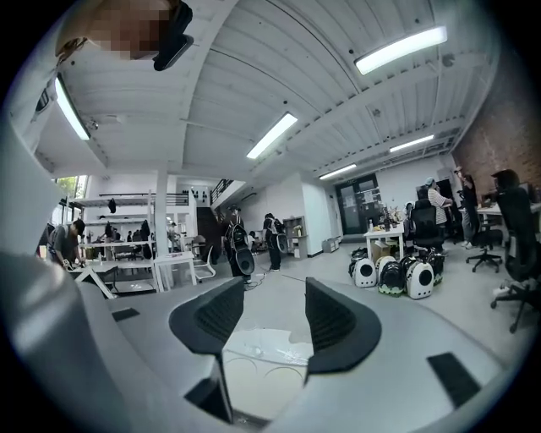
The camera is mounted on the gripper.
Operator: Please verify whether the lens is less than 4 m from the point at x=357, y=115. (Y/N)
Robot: Y
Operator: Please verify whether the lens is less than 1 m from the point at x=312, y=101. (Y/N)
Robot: N
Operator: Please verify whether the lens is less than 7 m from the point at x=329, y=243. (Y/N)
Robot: Y
